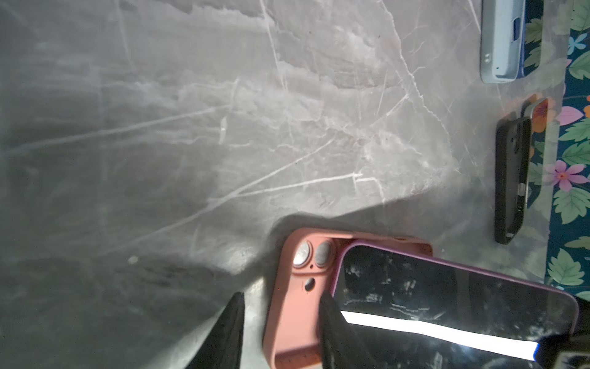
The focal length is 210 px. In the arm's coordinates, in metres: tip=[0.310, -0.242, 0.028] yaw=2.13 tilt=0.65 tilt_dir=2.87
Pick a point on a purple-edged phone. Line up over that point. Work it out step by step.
Purple-edged phone: pixel (433, 313)
Going straight down, the gripper lands at: (264, 287)
Error right in the picture: about 0.090 m
Error up in the picture: about -0.020 m
Picture right, in the arm's axes = (cos(yaw), sin(yaw)) = (cos(2.13), sin(2.13)) = (-0.531, 0.848)
Picture up, in the arm's axes = (-sin(yaw), cos(yaw)) = (-0.848, -0.531)
Move = error right * picture right + error up * picture up = 0.090 * (-0.531, 0.848) + (-0.020) * (-0.848, -0.531) = (-0.031, 0.087) m
New position = tip + move = (0.310, -0.242) + (-0.031, 0.087) = (0.279, -0.155) m
Distance to move = sqrt((-0.031)^2 + 0.087^2) = 0.092 m
Lined up before moving (within 0.02 m)? 0.092 >= 0.02, so no
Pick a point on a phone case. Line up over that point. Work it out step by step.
Phone case: pixel (513, 133)
Going straight down, the gripper lands at: (264, 287)
Error right in the picture: about 0.327 m
Error up in the picture: about 0.103 m
Picture right, in the arm's axes = (cos(yaw), sin(yaw)) = (cos(2.13), sin(2.13)) = (-0.531, 0.848)
Picture up, in the arm's axes = (-sin(yaw), cos(yaw)) = (-0.848, -0.531)
Move = error right * picture right + error up * picture up = 0.327 * (-0.531, 0.848) + 0.103 * (-0.848, -0.531) = (-0.261, 0.223) m
New position = tip + move = (0.310, -0.242) + (-0.261, 0.223) = (0.049, -0.019) m
Distance to move = sqrt((-0.261)^2 + 0.223^2) = 0.343 m
Lined up before moving (within 0.02 m)? 0.343 >= 0.02, so no
